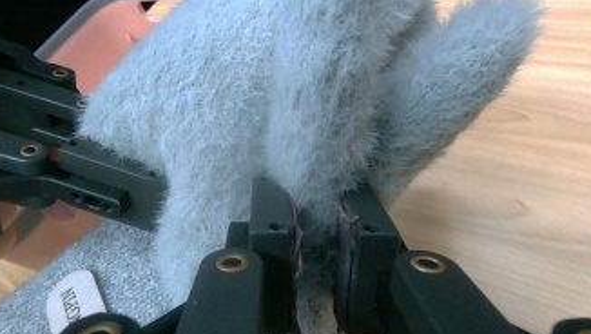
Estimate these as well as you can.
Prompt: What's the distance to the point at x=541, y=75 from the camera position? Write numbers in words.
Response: twenty-seven centimetres

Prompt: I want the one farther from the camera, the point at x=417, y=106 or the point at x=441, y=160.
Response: the point at x=441, y=160

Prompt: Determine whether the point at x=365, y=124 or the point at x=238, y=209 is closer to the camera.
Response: the point at x=365, y=124

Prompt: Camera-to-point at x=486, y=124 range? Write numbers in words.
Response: twenty-six centimetres

